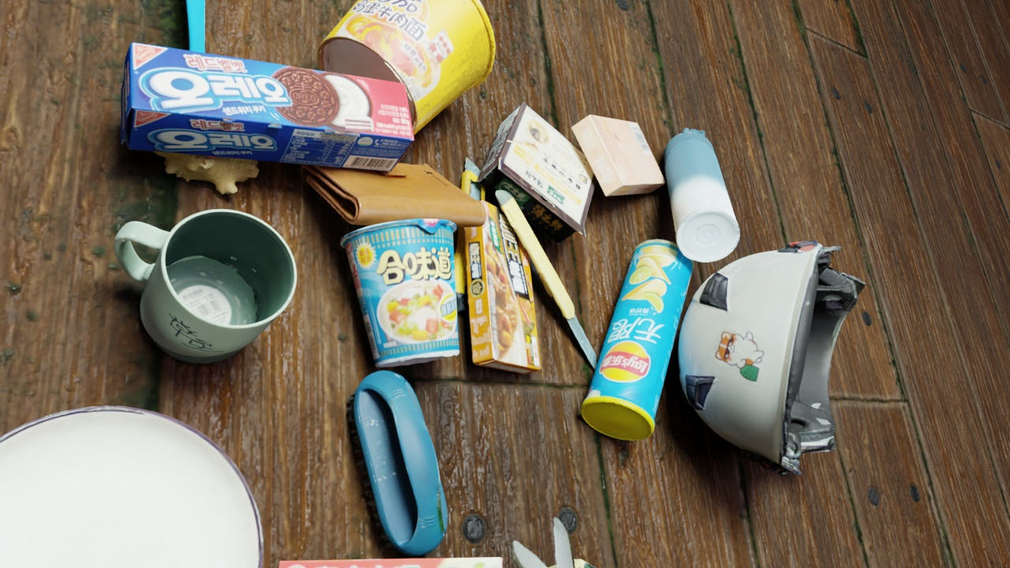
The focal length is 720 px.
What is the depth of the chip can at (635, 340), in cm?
74.6
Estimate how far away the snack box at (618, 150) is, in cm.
81.8
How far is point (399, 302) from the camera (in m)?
0.550
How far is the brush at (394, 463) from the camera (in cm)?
55.5
